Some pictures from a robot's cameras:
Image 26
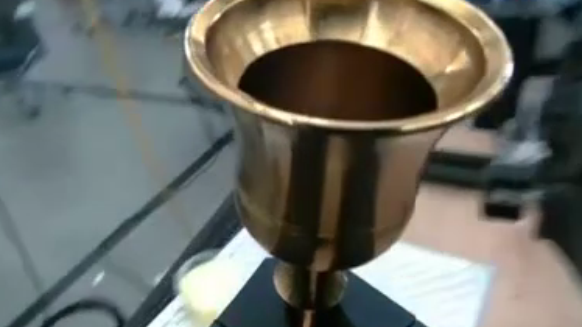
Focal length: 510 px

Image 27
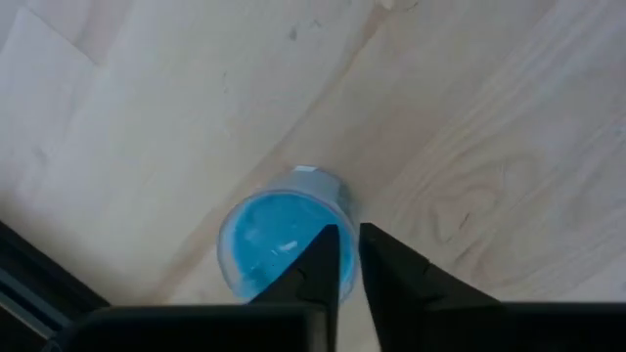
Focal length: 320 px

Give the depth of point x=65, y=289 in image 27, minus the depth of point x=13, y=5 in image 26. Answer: -10.4 ft
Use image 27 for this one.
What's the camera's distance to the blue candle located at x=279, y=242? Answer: ~0.4 ft
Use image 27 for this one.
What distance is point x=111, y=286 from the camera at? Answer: ~0.6 ft
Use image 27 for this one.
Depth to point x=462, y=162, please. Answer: ~0.5 ft
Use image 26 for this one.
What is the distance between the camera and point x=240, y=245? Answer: ~1.5 ft
